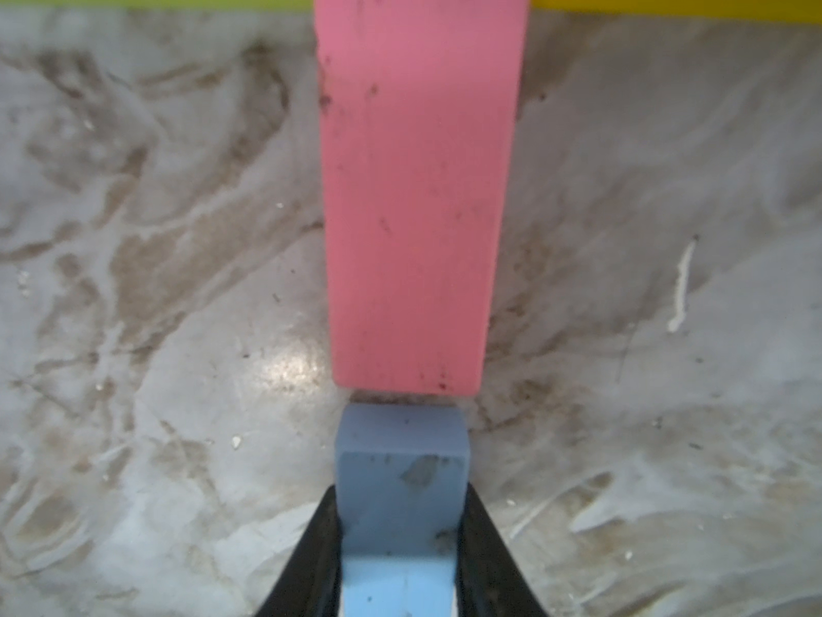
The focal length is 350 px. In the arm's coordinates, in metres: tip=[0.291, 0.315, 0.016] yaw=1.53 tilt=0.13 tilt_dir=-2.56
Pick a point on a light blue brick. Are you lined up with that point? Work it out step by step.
Light blue brick: at (402, 482)
Going straight down, the gripper lands at: (403, 503)
Offset right in the image ≈ 0.001 m
Offset up in the image ≈ 0.022 m
Image right, in the arm's axes = (cos(yaw), sin(yaw)) = (cos(1.53), sin(1.53)) = (0.041, 0.999)
Image up, in the arm's axes = (-sin(yaw), cos(yaw)) = (-0.999, 0.041)
Move = offset right × image right + offset up × image up = 0.001 × (0.041, 0.999) + 0.022 × (-0.999, 0.041) = (-0.022, 0.002) m
Target = tip + move = (0.291, 0.315) + (-0.022, 0.002) = (0.269, 0.317) m
Distance to move = √((-0.022)² + 0.002²) = 0.022 m
Lined up (within 0.02 m)? 0.022 ≥ 0.02, so no
